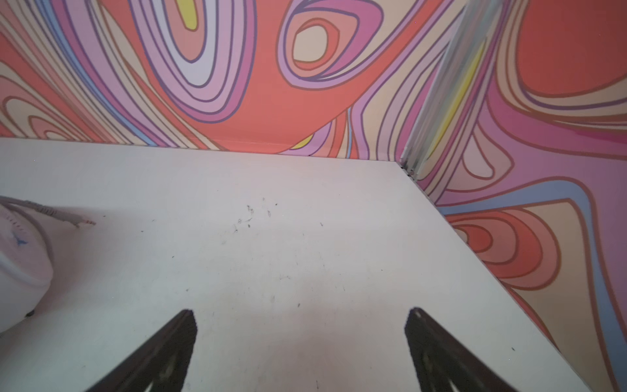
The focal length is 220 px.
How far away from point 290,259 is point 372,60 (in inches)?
14.21

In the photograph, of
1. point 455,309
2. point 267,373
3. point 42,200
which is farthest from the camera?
point 42,200

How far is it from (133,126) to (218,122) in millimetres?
156

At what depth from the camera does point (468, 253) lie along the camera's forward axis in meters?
0.296

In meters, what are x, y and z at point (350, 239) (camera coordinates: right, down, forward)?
(0.065, 0.055, 0.288)

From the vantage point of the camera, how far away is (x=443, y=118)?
0.436m

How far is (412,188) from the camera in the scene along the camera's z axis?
0.401 meters

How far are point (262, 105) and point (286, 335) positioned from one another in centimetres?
36.5

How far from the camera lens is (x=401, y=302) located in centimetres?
23.0

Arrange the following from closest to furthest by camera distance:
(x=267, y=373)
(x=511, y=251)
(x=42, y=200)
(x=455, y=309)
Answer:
1. (x=267, y=373)
2. (x=455, y=309)
3. (x=42, y=200)
4. (x=511, y=251)

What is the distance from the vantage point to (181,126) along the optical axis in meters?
0.427

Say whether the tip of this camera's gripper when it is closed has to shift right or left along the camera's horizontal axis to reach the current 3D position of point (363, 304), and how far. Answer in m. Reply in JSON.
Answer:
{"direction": "right", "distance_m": 0.065}

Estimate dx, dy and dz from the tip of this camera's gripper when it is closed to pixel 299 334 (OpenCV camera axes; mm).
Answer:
(0, 65, 100)

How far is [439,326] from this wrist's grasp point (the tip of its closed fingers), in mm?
54

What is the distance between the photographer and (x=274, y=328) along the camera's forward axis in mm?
196

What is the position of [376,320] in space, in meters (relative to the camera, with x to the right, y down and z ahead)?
(0.073, 0.114, 0.212)

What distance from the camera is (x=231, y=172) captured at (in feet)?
1.213

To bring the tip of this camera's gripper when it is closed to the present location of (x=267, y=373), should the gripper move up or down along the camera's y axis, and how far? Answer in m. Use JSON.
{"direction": "down", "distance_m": 0.079}

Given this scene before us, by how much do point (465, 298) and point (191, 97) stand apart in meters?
0.498

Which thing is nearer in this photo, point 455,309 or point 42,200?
point 455,309

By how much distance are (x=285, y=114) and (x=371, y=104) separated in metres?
0.173

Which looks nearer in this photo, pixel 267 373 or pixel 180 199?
pixel 267 373

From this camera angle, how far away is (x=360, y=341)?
19.6 cm

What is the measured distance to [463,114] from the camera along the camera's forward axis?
1.292 feet

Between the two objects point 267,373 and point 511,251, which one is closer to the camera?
point 267,373

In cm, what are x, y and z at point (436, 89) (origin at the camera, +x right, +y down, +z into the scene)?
(26.2, -19.2, 42.4)

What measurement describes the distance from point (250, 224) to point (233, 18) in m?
0.308
